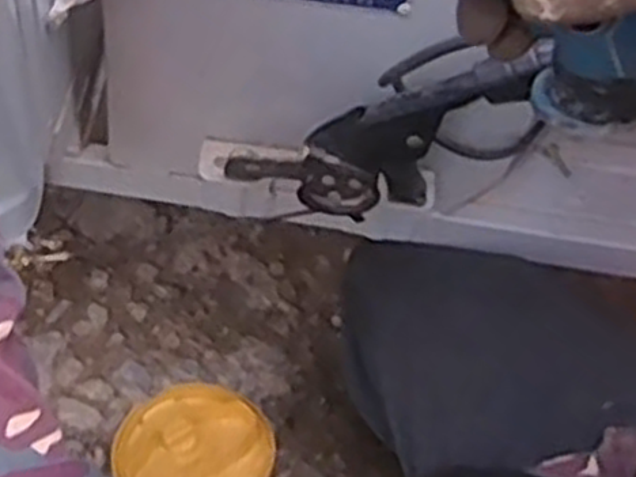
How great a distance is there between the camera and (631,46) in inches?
16.14

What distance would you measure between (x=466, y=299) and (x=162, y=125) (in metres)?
0.256

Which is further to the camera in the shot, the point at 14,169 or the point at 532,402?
the point at 532,402

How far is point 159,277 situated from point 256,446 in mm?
265

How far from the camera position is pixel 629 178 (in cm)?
79.7

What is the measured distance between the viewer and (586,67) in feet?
1.374

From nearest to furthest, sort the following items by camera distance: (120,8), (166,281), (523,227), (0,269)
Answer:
(0,269), (120,8), (523,227), (166,281)

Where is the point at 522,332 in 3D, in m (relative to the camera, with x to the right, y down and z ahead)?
(0.137, 0.063, 0.721)

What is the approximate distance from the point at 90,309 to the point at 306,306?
0.213 m

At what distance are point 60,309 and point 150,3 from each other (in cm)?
40.8

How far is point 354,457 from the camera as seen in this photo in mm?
928

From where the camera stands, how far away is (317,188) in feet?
2.210

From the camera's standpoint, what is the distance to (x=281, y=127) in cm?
71.3

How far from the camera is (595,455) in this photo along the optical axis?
0.625 meters

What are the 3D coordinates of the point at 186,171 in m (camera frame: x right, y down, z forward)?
(-0.100, -0.051, 0.746)

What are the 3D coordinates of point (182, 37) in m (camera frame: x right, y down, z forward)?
(-0.092, -0.138, 0.665)

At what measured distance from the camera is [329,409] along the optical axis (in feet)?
3.107

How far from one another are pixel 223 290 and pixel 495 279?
1.037ft

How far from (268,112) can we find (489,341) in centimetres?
22.2

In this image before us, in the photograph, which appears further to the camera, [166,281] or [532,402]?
[166,281]

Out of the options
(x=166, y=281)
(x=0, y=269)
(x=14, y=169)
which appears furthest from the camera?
(x=166, y=281)

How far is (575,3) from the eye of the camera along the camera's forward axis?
0.347m

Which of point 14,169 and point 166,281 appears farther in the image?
point 166,281
